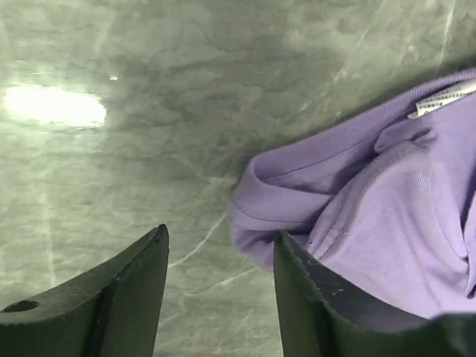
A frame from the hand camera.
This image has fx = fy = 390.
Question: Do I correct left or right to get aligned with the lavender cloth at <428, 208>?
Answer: right

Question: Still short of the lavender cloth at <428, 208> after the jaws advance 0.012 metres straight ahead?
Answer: yep

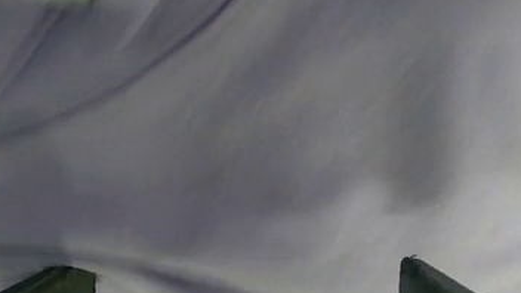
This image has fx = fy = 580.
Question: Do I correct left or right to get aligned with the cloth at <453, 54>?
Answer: right

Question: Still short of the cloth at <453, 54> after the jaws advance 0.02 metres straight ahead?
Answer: yep

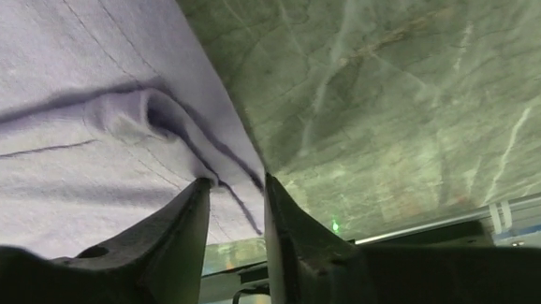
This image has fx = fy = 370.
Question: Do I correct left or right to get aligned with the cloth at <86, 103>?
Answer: left

